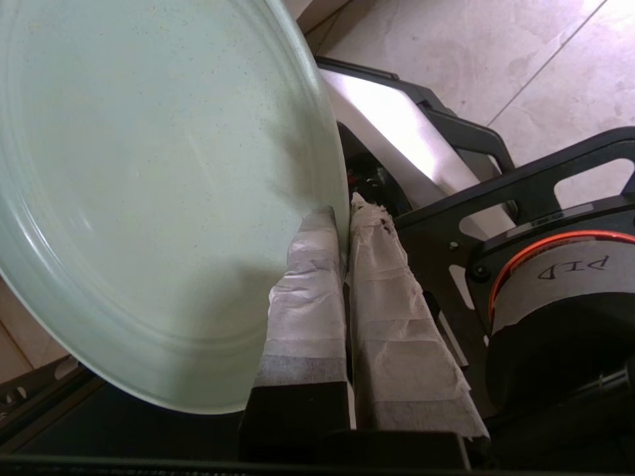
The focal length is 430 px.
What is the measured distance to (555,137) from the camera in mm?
721

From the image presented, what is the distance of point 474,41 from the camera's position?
706 millimetres

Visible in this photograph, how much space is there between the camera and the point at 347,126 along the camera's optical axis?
578 mm

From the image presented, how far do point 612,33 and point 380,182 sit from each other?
1.360 feet

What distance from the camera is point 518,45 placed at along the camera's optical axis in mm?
686

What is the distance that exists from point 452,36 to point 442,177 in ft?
1.022

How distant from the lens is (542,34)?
66.9cm

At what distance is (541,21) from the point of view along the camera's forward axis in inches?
26.08

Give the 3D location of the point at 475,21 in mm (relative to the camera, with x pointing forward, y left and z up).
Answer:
(693, -257, 352)

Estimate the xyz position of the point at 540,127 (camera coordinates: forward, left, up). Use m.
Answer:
(0.723, -0.376, 0.186)

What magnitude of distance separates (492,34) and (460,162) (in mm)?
287

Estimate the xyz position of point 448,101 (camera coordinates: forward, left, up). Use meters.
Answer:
(0.755, -0.232, 0.241)

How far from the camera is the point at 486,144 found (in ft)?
1.806

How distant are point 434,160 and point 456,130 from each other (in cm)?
4.7

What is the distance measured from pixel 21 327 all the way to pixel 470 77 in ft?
6.244

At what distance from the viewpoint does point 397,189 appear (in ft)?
1.995

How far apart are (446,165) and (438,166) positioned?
0.44 inches

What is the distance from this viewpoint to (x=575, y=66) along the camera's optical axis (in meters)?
0.671
